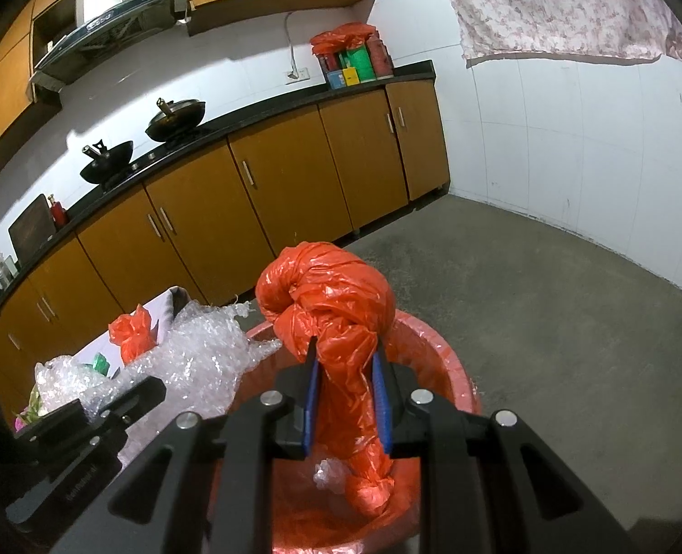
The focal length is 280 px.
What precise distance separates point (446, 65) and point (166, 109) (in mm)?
1353

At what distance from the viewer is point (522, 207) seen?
1199 mm

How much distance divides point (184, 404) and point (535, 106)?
1.426m

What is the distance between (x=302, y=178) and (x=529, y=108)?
1.091 metres

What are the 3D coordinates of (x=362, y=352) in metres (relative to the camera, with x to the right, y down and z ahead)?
(0.008, 0.028, 0.100)

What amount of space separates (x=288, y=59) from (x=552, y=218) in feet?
5.722

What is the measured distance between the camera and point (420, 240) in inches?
50.79

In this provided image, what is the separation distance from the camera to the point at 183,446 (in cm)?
5.3

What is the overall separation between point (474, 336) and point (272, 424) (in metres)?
0.844

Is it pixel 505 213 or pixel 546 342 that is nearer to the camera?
pixel 546 342

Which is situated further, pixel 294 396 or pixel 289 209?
pixel 289 209

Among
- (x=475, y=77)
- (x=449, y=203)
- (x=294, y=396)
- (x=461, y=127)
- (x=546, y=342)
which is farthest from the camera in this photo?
(x=449, y=203)

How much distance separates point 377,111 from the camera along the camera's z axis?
1.162 m

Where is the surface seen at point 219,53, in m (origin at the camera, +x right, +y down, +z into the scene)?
(-0.710, -1.291, 1.113)

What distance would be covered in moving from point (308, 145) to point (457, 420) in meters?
1.207

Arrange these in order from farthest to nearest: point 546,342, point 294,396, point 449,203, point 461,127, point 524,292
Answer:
point 449,203 → point 461,127 → point 524,292 → point 546,342 → point 294,396

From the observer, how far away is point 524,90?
0.818m

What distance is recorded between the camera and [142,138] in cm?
112.4

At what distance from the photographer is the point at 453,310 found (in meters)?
0.893

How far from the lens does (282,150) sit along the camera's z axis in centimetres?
105.6

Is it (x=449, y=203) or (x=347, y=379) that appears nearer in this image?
(x=347, y=379)

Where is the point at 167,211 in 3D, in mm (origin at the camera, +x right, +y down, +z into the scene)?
(-685, -257, 924)

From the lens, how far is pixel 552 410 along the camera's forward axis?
49.4 cm
